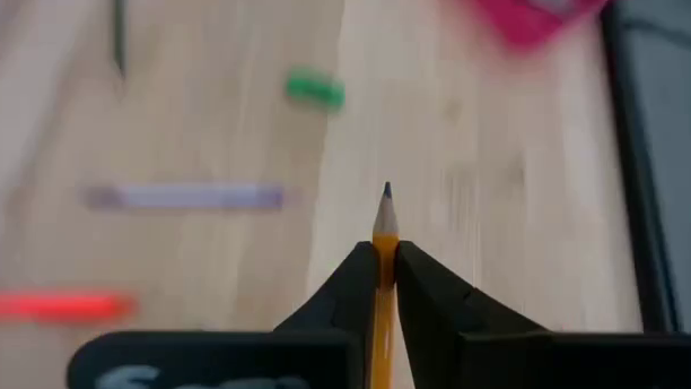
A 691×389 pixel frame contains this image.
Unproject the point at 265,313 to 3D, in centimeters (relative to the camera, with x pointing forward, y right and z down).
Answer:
(24.7, -5.4, 8.0)

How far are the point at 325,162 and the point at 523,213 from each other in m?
0.181

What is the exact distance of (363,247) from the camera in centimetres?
10.2

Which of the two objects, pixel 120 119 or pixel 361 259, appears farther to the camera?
pixel 120 119

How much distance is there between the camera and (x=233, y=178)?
0.269m

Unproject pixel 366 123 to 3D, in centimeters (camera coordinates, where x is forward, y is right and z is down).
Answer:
(31.0, 1.8, -6.0)

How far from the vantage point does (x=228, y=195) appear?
0.866 ft

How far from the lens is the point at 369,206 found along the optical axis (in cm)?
28.8

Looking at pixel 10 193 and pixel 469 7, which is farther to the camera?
pixel 469 7

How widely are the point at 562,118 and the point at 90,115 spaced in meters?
0.417

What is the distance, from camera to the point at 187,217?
0.830 ft

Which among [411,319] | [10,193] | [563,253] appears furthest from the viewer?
[563,253]

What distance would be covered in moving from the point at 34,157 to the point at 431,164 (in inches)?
11.42

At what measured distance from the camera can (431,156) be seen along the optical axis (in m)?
0.316

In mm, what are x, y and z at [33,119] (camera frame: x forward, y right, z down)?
(248, -213, -51)

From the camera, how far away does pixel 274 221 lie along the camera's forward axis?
10.51 inches

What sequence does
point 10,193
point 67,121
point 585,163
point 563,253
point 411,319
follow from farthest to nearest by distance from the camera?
1. point 585,163
2. point 563,253
3. point 67,121
4. point 10,193
5. point 411,319

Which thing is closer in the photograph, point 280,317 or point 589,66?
point 280,317

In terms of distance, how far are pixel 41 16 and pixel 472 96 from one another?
0.359 m

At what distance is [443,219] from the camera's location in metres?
0.301

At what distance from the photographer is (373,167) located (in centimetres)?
30.0

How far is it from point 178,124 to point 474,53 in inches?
11.23

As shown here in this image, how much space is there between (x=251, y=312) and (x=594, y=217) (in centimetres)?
31.7
